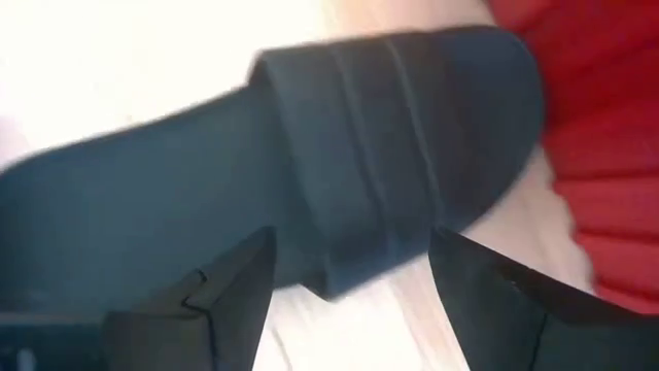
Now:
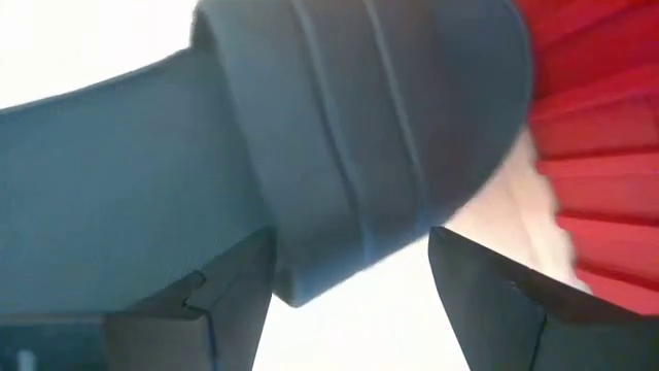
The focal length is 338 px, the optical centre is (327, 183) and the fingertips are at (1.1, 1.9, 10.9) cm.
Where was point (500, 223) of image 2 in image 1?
[518, 239]
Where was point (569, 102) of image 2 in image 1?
[581, 127]
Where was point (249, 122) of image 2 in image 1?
[298, 146]
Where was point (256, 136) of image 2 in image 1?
[304, 157]
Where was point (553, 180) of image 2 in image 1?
[569, 200]
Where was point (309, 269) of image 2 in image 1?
[341, 268]
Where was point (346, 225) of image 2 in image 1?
[372, 227]
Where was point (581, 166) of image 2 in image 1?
[594, 186]
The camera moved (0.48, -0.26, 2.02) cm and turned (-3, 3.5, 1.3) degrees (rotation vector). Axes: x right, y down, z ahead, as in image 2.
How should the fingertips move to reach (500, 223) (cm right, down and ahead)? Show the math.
In image 1: (518, 239)
Lens distortion: small
Corrected for the turn = (518, 239) rotated by (3, -3.5, -1.3) degrees = (491, 216)
Parallax in x = 491 - 500 = -9 px, too small to triangulate
Depth ≈ 18.4 cm
Right of the camera = (x - centre x) * depth / focal length = (500 - 327) * 18.4 / 338 = 9.4 cm
Down from the camera = (y - centre y) * depth / focal length = (223 - 183) * 18.4 / 338 = 2.2 cm
From the fingertips = (right, down, depth) - fingertips = (9.4, 2.2, 18.4) - (1.1, 1.9, 10.9) = (8.3, 0.3, 7.5) cm
Would the fingertips close on that exact spot? no
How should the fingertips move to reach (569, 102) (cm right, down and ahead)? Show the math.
In image 1: (581, 127)
Lens distortion: small
Corrected for the turn = (581, 127) rotated by (3, -3.5, -1.3) degrees = (551, 106)
Parallax in x = 551 - 569 = -18 px
Pixels from centre = 551 - 327 = 224 px
Depth = (focal length * move right - pixels from centre * move ahead) / parallax = (338 * 0.48 - 224 * 2.02) / (-18) = (162.24 - 452.48) / (-18) = -290.24 / (-18) = 16.1 cm
Right of the camera ≈ 11.7 cm
Down from the camera ≈ -3.9 cm
From the fingertips = (right, down, depth) - fingertips = (11.7, -3.9, 16.1) - (1.1, 1.9, 10.9) = (10.6, -5.8, 5.2) cm
Would the fingertips close on that exact spot? no
